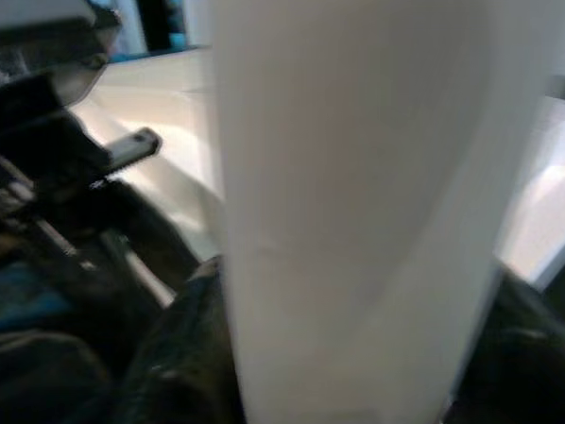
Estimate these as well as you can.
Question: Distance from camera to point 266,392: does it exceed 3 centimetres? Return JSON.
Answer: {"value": true}

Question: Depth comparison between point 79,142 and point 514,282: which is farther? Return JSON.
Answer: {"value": "point 79,142"}

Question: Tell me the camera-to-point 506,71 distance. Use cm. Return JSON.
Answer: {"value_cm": 5.1}

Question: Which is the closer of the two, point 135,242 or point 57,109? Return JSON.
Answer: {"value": "point 57,109"}

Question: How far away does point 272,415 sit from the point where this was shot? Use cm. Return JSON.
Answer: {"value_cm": 6.0}

